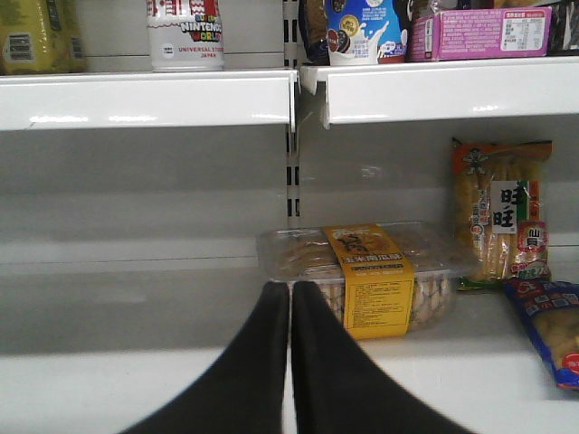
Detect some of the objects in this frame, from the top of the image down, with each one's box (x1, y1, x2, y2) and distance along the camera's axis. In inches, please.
white can: [147, 0, 224, 71]; 11.5 in
yellow can: [0, 0, 70, 74]; 18.2 in
blue snack bag: [325, 0, 413, 66]; 14.1 in
pink box: [407, 6, 552, 61]; 12.8 in
orange snack bag: [452, 142, 552, 288]; 23.1 in
clear plastic food container: [257, 222, 477, 330]; 20.4 in
blue snack package: [503, 278, 579, 390]; 19.1 in

